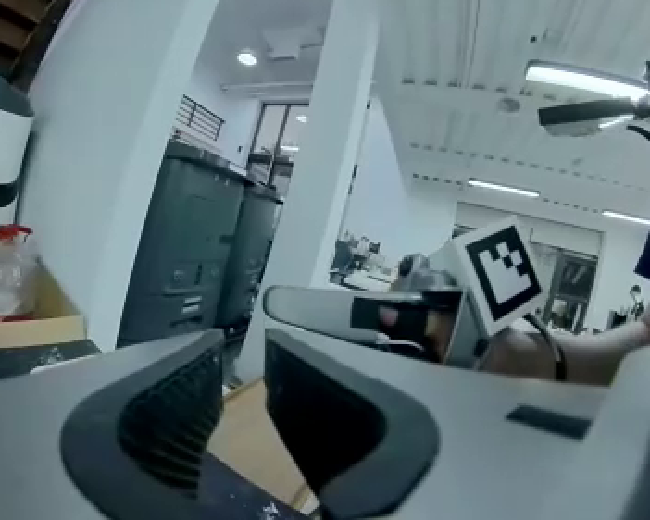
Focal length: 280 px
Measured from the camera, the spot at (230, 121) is 240.0 in away.
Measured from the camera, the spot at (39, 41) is 32.6 in away.
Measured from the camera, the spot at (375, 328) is 6.8 in away.
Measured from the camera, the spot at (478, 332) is 6.7 in away.
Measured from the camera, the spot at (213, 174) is 39.0 in away.
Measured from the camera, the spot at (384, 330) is 6.8 in away.
